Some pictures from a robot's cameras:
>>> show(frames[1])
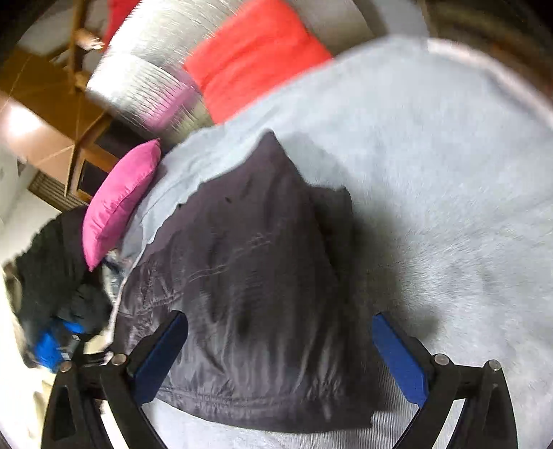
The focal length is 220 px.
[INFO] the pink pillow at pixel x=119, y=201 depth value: 45.7 centimetres
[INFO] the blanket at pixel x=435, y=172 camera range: 15.7 centimetres
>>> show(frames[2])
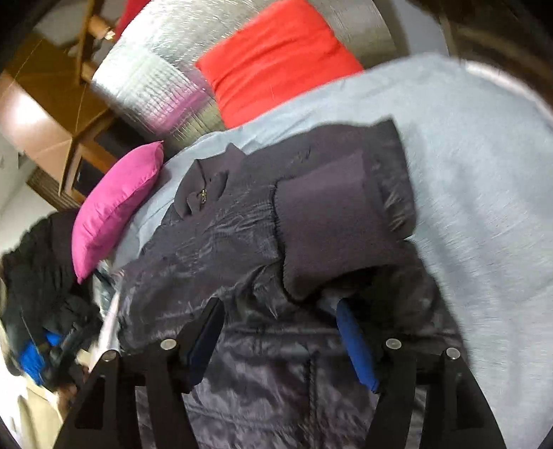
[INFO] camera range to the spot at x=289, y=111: 37.3 centimetres
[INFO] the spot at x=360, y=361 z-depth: 6.7 centimetres
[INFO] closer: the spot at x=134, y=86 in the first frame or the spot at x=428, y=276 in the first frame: the spot at x=428, y=276 in the first frame
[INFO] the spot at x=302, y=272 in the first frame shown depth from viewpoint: 14.9 centimetres
